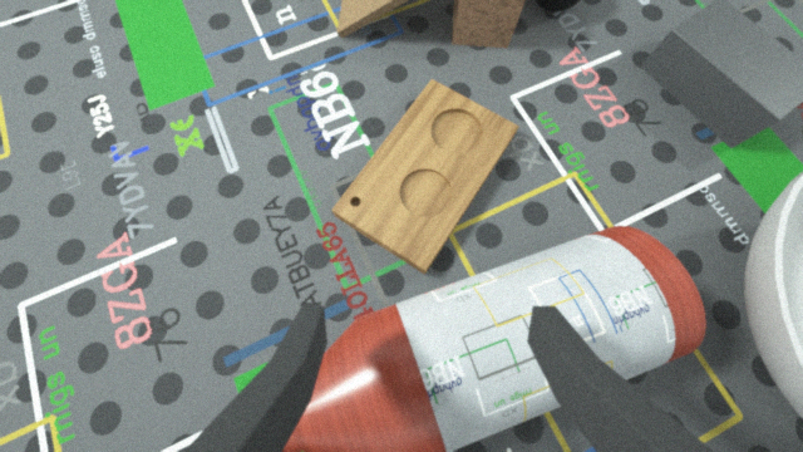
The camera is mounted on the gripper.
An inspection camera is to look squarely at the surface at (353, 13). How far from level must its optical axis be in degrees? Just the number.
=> 54
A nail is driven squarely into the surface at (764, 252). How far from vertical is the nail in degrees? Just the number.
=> 72
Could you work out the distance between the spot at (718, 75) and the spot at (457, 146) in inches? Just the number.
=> 6.7
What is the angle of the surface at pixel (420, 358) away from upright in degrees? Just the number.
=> 77
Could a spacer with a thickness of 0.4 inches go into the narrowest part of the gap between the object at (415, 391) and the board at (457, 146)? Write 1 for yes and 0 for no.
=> 1
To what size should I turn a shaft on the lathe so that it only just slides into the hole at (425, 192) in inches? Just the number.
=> 1.3
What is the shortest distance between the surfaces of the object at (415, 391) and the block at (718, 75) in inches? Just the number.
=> 5.2
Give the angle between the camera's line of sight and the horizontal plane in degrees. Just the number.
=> 73
